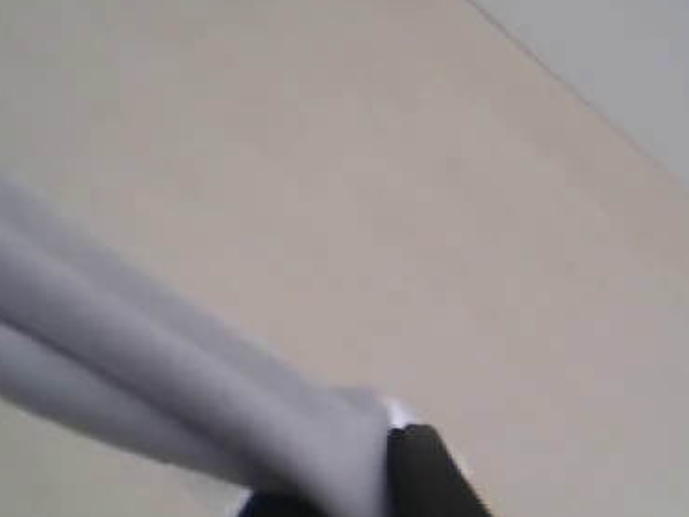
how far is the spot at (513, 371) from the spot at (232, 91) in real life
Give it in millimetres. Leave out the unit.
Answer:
202
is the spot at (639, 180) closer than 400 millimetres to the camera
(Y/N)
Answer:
N
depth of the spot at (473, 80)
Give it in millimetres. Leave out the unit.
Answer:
514
